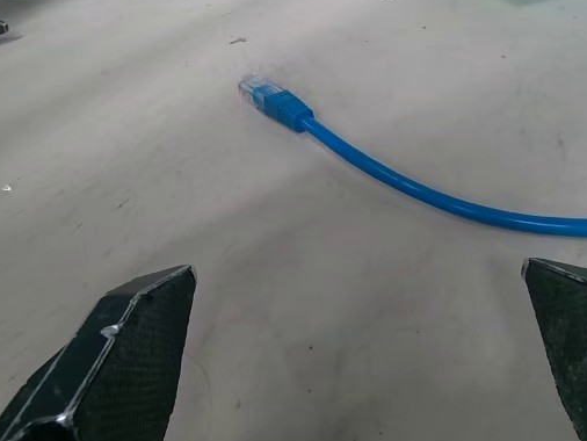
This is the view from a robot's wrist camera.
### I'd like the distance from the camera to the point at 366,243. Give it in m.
The depth is 0.128 metres.

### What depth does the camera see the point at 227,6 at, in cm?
I'd estimate 24.9 centimetres.

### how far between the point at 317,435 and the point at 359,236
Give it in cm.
Roughly 5.5 centimetres in a straight line.

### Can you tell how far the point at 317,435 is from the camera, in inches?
3.8 inches, roughly.

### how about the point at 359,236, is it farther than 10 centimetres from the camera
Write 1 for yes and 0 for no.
1

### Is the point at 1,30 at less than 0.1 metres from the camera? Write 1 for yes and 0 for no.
0

